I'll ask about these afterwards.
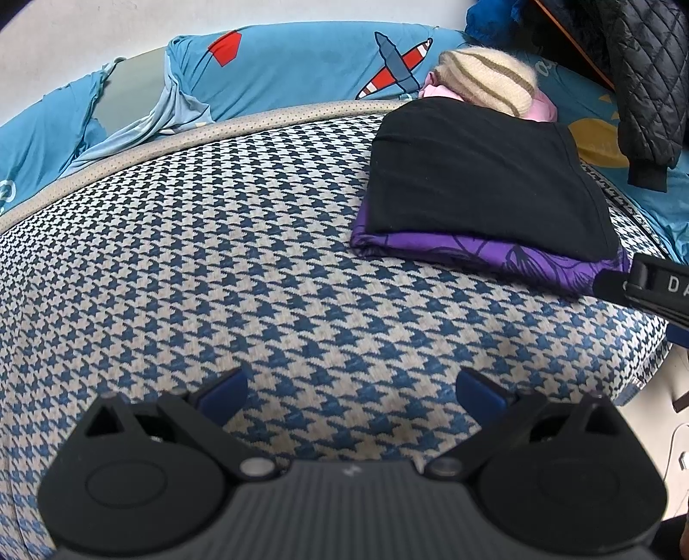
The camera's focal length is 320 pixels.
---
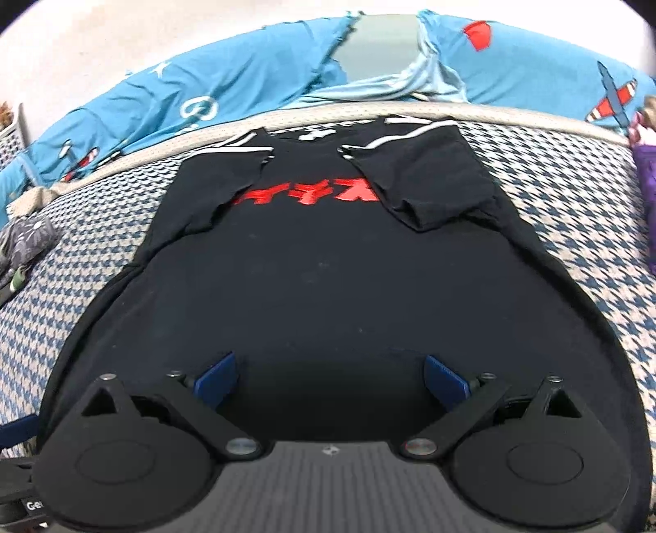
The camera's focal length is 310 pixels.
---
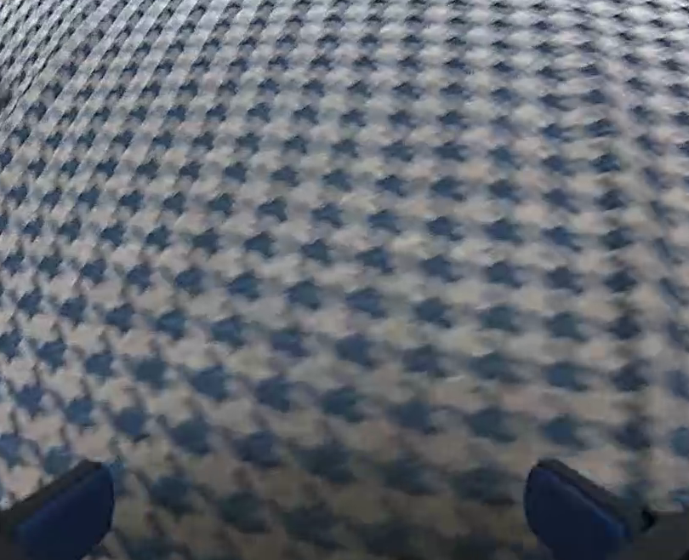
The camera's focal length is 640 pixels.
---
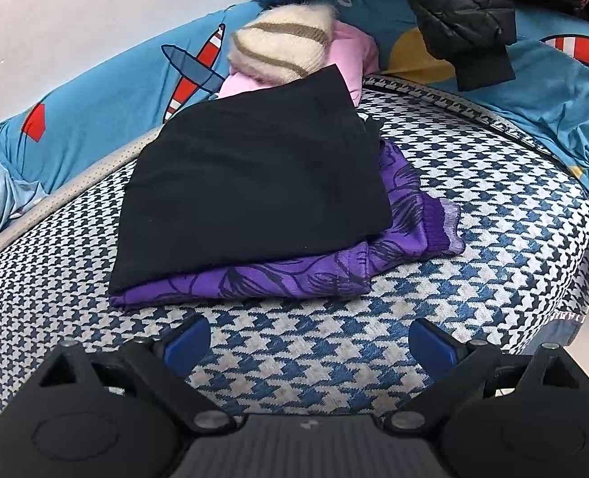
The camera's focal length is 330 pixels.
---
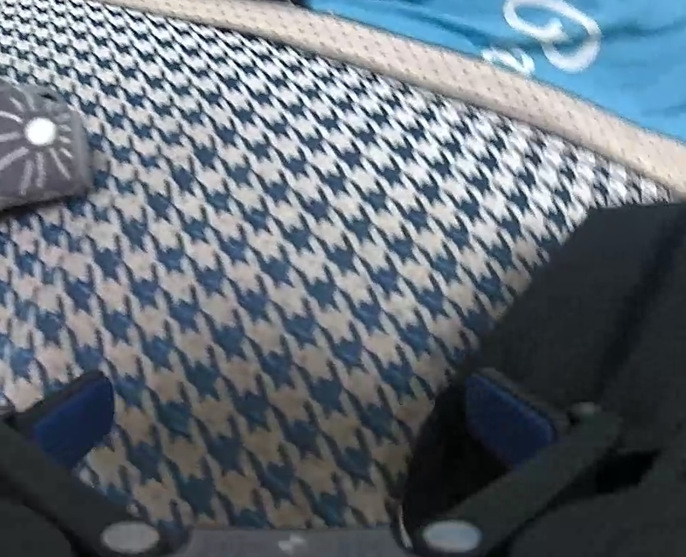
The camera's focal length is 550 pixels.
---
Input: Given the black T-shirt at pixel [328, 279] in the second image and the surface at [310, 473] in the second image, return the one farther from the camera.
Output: black T-shirt at pixel [328, 279] in the second image
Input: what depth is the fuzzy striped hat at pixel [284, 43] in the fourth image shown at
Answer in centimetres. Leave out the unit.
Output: 42.7
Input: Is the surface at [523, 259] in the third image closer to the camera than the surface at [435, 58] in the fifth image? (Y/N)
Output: Y
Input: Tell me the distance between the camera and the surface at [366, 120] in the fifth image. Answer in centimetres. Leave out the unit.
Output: 34.3
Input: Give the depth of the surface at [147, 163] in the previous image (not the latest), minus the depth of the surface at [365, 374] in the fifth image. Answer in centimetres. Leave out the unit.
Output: 8.4
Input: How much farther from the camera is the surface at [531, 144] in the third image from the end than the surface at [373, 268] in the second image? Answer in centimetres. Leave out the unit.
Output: 8.0
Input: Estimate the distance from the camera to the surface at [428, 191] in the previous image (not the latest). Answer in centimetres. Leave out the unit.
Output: 30.4
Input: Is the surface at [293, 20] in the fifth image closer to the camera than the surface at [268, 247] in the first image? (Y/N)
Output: N
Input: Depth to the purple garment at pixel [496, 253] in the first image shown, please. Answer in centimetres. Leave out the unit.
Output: 24.3
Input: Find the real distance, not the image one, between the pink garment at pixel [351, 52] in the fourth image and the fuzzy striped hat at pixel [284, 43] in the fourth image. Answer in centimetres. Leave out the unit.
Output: 10.6
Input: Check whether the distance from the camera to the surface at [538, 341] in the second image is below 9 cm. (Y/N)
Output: N
